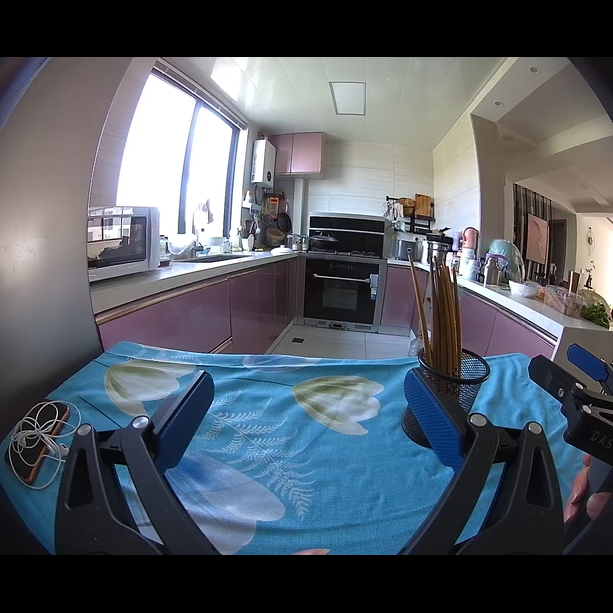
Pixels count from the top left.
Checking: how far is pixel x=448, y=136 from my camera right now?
170 centimeters
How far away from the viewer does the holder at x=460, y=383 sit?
18 centimeters
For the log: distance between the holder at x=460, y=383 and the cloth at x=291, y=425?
19 centimeters
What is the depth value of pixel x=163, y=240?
125 centimeters
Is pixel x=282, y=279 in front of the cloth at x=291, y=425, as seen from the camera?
no
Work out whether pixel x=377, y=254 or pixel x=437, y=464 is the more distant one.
pixel x=377, y=254
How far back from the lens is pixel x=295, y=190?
272 centimeters
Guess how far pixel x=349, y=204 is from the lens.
270 centimeters
